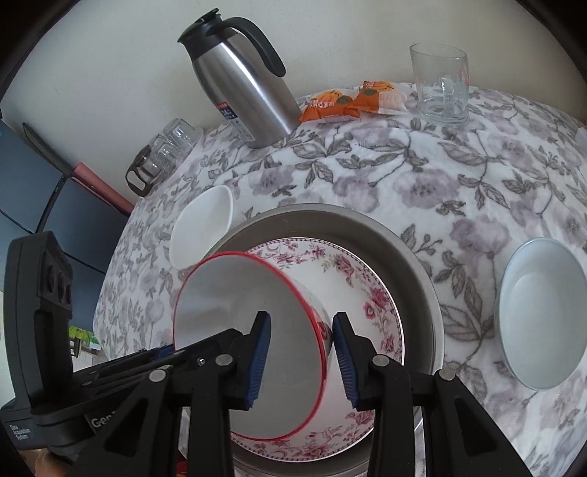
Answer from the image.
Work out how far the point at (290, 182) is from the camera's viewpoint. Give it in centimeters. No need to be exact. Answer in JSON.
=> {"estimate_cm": 30}
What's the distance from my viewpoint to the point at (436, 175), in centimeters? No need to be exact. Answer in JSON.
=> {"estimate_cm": 21}
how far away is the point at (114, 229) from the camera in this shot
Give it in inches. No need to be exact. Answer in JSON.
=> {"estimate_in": 45}
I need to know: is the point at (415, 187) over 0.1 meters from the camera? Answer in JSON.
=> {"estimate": true}
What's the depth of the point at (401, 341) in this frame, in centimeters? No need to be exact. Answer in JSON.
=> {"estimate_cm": 13}
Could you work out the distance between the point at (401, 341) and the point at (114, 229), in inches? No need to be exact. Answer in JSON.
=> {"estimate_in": 66}
